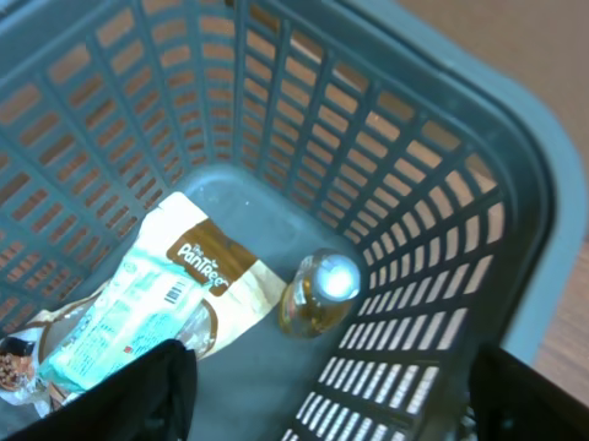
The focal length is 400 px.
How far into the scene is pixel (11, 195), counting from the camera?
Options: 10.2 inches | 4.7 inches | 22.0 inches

10.2 inches

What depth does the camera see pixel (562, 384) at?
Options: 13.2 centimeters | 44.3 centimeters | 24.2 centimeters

44.3 centimeters

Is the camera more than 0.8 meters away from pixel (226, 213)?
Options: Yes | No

No

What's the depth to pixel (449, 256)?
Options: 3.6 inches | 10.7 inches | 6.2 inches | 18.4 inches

10.7 inches

